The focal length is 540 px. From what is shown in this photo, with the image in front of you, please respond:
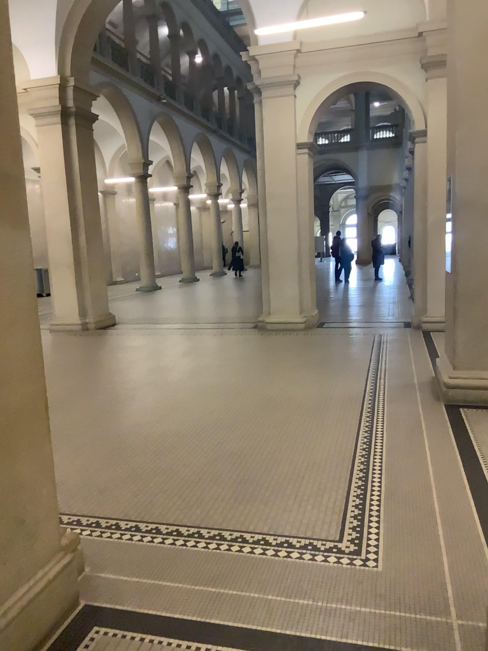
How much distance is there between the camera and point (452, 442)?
13.0 feet

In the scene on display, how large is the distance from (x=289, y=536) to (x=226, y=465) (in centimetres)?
102

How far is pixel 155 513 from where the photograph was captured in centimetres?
317

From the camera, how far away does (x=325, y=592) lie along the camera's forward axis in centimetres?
238

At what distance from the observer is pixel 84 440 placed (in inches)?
172

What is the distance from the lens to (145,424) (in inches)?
184

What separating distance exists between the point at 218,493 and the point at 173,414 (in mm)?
1598

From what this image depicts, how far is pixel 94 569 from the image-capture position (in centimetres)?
262

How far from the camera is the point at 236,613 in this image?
228 cm

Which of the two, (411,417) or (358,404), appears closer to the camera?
(411,417)

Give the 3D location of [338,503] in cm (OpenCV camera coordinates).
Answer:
(56, 109, 317)

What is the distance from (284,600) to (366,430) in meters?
2.15

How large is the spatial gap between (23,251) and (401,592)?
2.15 meters

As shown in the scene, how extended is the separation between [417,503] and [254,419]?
183 centimetres

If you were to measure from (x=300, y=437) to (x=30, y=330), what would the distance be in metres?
2.63

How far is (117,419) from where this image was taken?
4812 millimetres

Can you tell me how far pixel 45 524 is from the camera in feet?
7.31

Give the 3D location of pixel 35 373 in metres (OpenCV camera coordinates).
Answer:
(-0.82, 0.22, 2.12)

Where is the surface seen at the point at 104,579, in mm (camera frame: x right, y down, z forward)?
(-653, 1229, 2533)
